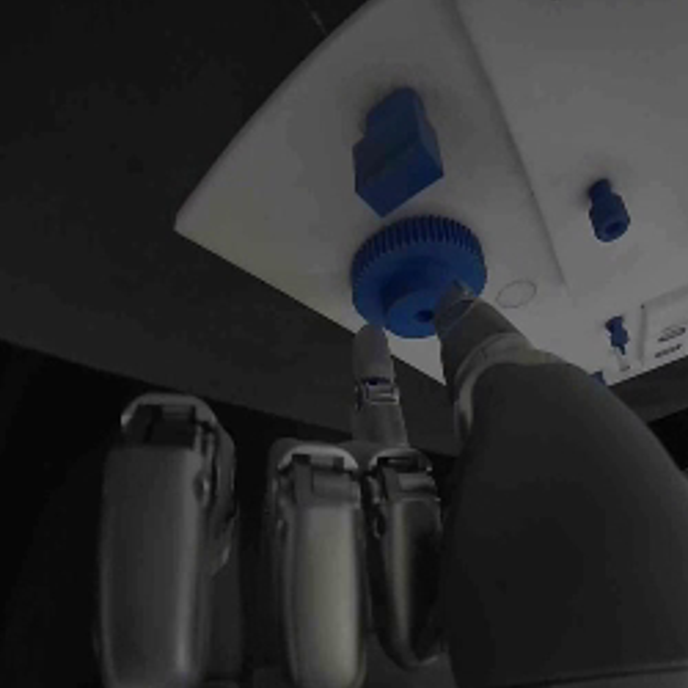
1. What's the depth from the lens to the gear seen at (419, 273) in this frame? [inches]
That's 5.6 in.
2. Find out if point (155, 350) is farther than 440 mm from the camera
no
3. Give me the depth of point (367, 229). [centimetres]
Around 14.6 cm.
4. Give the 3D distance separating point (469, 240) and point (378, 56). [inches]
The distance is about 2.8 in.
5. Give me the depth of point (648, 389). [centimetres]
About 36.4 cm.
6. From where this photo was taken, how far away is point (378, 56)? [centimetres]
The depth is 9.2 cm.
